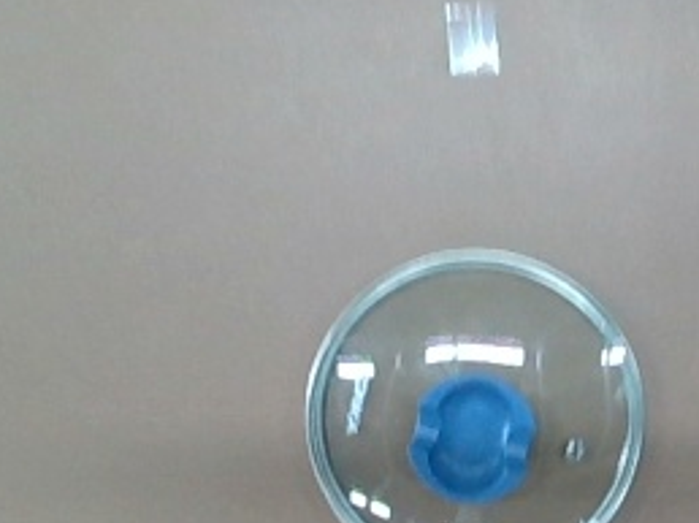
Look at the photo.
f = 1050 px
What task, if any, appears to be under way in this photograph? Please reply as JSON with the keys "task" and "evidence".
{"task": "unclear", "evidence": "A round glass lid rests on a plain surface, and no action is visible."}
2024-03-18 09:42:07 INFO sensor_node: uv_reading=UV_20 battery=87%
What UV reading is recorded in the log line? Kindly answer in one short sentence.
The recorded UV reading is UV_20.
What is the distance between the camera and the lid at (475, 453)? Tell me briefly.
The distance from the camera to the lid at (475, 453) is 50.8 cm.
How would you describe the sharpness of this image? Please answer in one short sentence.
The image is somewhat soft and lacks fine detail.
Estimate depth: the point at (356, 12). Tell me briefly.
The distance between the lens and the point at (356, 12) is 53.4 cm.
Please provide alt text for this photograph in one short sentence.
A clear glass lid with a blue knob lies on a plain greyish-brown surface, partly cut off by the bottom edge.
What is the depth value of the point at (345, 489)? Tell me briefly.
Seen from the camera, the point at (345, 489) lies at a depth of 55.1 cm.
